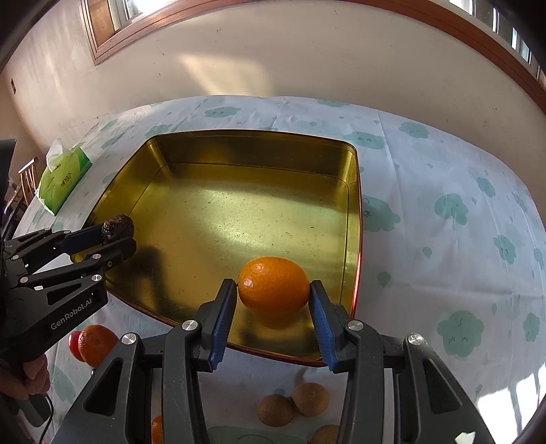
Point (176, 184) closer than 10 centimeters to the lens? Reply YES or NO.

NO

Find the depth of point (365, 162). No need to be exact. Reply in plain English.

The camera depth at point (365, 162) is 23 centimeters.

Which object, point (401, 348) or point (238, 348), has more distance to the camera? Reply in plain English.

Of point (401, 348) and point (238, 348), the more distant from the viewpoint is point (238, 348).

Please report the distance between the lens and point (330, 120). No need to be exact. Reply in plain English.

The z-distance from the camera to point (330, 120) is 28 centimeters.

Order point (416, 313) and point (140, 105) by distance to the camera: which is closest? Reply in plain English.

In the depth comparison of point (416, 313) and point (140, 105), the closer one is point (416, 313).

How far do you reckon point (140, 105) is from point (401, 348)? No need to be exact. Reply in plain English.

The distance separating point (140, 105) and point (401, 348) is roughly 88 centimeters.

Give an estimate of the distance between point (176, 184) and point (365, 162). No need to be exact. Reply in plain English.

The distance from point (176, 184) to point (365, 162) is 23 centimeters.

